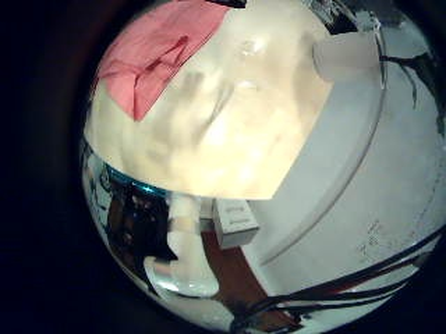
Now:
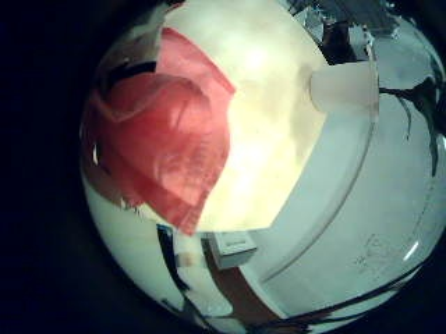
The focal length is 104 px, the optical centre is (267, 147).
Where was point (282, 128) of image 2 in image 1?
[284, 89]
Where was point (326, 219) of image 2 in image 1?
[330, 198]
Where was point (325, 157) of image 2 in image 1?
[331, 136]
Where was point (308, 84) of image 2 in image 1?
[311, 51]
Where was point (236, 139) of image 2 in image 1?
[237, 95]
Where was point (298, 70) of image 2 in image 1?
[301, 37]
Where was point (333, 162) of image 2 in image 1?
[340, 140]
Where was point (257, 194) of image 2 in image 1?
[258, 157]
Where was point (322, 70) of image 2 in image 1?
[325, 40]
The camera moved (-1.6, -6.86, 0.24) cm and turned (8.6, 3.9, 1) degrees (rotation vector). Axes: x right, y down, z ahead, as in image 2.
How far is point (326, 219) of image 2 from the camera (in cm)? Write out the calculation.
Match in image 1: (330, 198)
Lens distortion: too large to triangulate
Estimated depth ~ 60.8 cm
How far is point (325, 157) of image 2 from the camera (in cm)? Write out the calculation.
Match in image 1: (331, 136)
Lens distortion: too large to triangulate
Estimated depth ~ 76.7 cm
